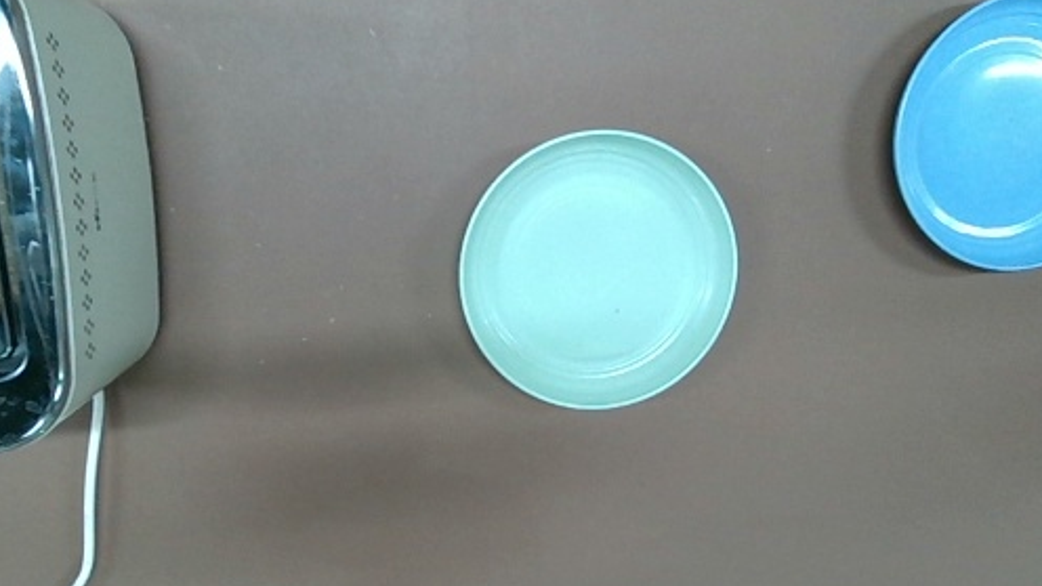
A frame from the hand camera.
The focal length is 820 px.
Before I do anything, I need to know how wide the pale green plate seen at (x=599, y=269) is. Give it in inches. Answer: Around 7.9 inches, I'd say.
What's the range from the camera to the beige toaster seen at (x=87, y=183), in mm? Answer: Looks like 433 millimetres.
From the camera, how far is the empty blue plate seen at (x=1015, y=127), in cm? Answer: The depth is 59.1 centimetres.
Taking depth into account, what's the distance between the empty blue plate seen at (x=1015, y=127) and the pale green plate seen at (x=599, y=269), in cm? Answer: My estimate is 32.4 centimetres.
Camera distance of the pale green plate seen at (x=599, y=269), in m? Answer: That's 0.591 metres.
